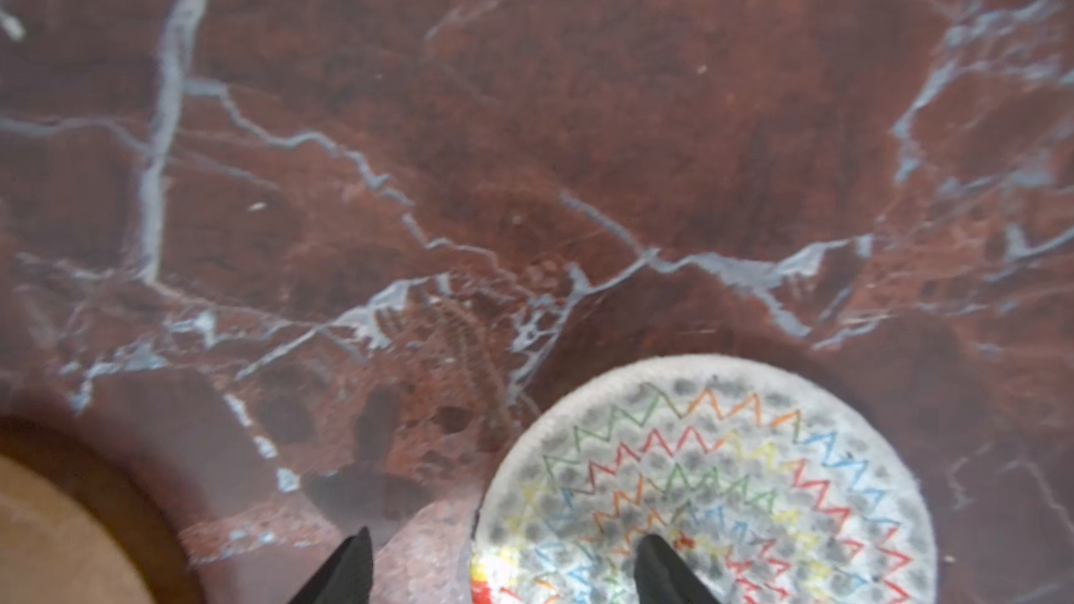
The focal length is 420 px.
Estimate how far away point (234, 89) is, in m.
0.088
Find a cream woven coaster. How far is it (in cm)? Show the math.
Location: (745, 500)
Opposite edges: (477, 525), (931, 525)
Size in pixels = 931 - 477 = 454 px
Physical size: about 9.9 cm
Distance = focal length * physical size / size in pixels = 420 * 9.9 / 454 = 9.2 cm
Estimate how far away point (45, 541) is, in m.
0.101
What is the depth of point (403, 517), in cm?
10.4
